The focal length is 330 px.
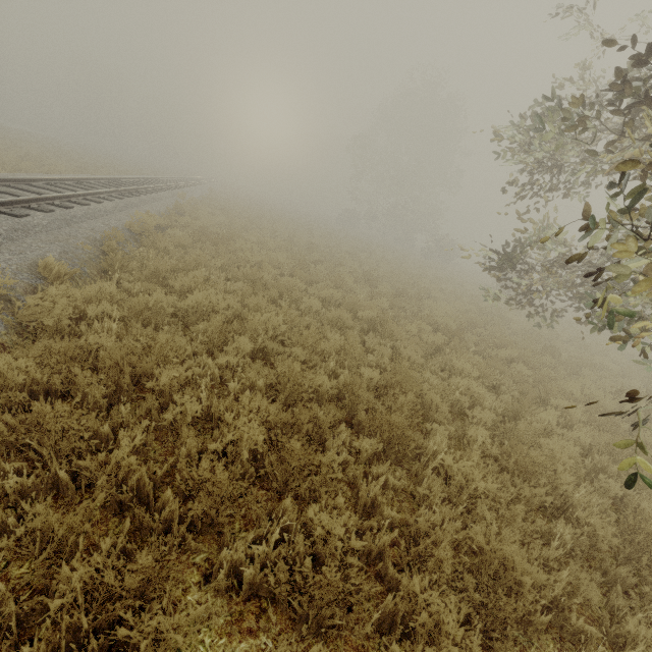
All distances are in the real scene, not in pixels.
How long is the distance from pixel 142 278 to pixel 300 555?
6.36m

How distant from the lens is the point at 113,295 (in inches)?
221

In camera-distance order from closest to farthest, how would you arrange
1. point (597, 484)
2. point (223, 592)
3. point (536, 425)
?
point (223, 592), point (597, 484), point (536, 425)

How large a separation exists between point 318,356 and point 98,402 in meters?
3.57

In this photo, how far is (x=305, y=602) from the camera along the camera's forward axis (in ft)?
7.48

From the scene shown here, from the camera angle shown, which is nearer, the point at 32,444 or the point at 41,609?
the point at 41,609

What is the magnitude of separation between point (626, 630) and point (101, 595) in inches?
166

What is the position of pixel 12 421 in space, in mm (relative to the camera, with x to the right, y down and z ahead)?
(-2541, 773, 2645)

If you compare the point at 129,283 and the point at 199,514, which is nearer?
the point at 199,514

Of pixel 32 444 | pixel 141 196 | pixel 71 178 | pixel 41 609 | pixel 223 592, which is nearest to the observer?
pixel 41 609

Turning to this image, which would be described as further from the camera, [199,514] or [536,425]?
[536,425]

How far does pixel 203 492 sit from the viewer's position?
2.79 metres

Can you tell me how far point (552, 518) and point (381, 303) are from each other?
7.13 meters

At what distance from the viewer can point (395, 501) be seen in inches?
151

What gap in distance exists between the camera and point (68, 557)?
2361mm

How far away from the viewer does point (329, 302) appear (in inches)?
404

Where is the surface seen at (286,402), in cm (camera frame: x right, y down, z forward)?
(-58, 114, 484)

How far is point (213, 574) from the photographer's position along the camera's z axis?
8.33 ft

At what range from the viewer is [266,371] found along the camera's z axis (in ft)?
15.4

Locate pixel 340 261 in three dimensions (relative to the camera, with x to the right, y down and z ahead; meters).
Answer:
(0.69, -3.02, 15.21)

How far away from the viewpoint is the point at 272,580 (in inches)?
86.0
